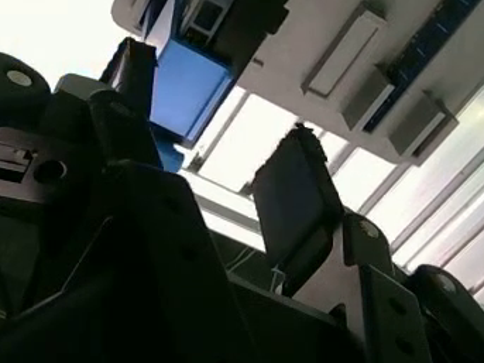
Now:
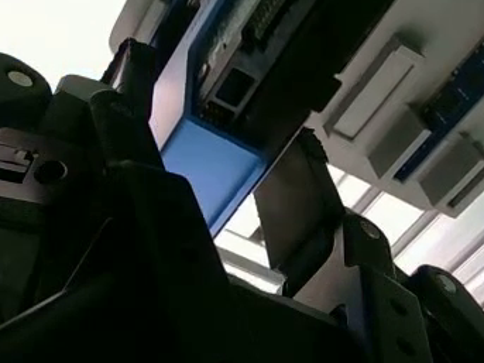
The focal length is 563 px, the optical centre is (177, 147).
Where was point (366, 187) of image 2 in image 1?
[343, 143]
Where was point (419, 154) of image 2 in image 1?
[384, 107]
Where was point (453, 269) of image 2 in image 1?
[424, 221]
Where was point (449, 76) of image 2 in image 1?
[410, 39]
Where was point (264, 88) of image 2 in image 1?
[230, 15]
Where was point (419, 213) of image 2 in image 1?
[391, 168]
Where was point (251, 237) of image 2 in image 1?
[240, 192]
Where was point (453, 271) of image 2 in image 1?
[424, 223]
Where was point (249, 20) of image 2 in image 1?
out of view
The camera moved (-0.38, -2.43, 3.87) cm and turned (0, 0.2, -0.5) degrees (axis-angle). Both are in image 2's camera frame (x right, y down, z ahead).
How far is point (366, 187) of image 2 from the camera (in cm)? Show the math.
In image 1: (343, 143)
Lens distortion: small
With the camera's turn undone = (343, 143) rotated by (0, -0.2, 0.5) degrees = (341, 144)
Parallax in y = 144 - 187 = -43 px
Pixels from centre = 144 - 147 = -3 px
Depth = (focal length × move down - pixels from centre × move ahead) / parallax = (563 × (-2.43) - (-3) × 3.87) / (-43) = (-1368.09 - (-11.61)) / (-43) = -1356.48 / (-43) = 31.5 cm
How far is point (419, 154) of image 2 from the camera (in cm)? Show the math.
In image 1: (384, 107)
Lens distortion: small
With the camera's turn undone = (384, 107) rotated by (0, -0.2, 0.5) degrees = (382, 109)
Parallax in y = 109 - 154 = -45 px
Pixels from centre = 109 - 147 = -38 px
Depth = (focal length × move down - pixels from centre × move ahead) / parallax = (563 × (-2.43) - (-38) × 3.87) / (-45) = (-1368.09 - (-147.06)) / (-45) = -1221.03 / (-45) = 27.1 cm
